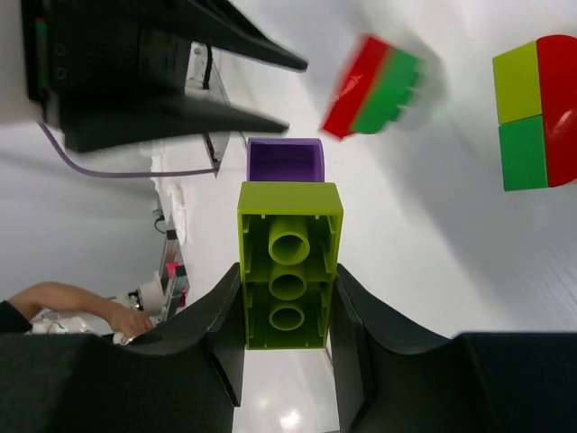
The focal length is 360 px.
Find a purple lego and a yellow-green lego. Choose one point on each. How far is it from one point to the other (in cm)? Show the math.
Purple lego: at (277, 160), depth ≈ 15.5 cm
Yellow-green lego: at (516, 68), depth ≈ 15.7 cm
Difference in the image plane ≈ 11.5 cm
Depth difference = 15.7 - 15.5 = 0.2 cm
Straight-line distance = sqrt(difference in the image plane^2 + depth difference^2) = sqrt(11.5^2 + 0.2^2) = 11.5 cm
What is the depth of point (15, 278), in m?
1.323
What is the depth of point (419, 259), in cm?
25.6
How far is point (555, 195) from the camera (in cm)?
17.6
